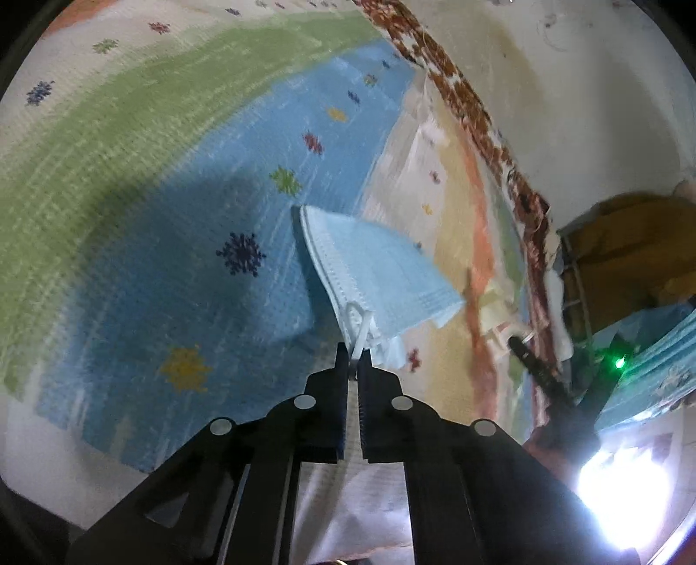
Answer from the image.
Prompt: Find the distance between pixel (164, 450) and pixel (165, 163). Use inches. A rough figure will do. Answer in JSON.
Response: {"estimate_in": 5}

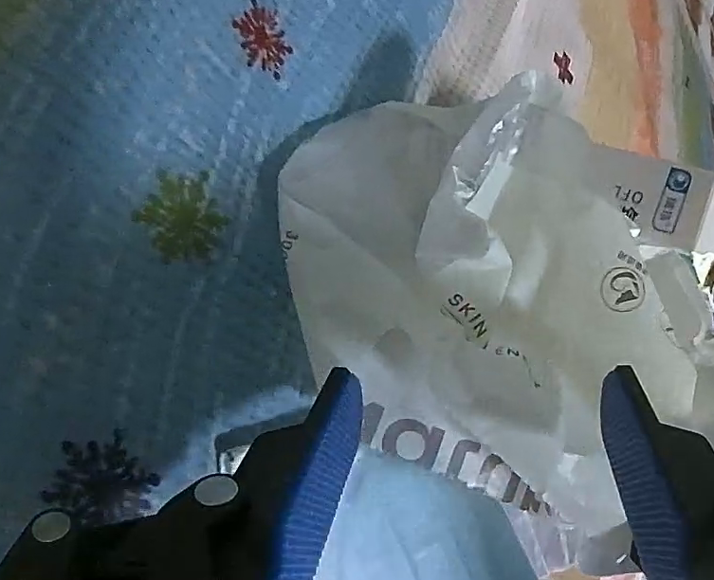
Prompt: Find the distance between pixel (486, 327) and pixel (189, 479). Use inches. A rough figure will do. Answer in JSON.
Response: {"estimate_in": 3}

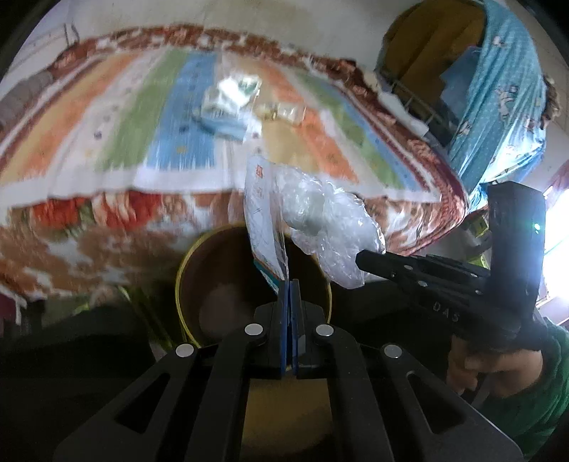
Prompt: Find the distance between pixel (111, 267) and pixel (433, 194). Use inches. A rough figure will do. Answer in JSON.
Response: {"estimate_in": 37}

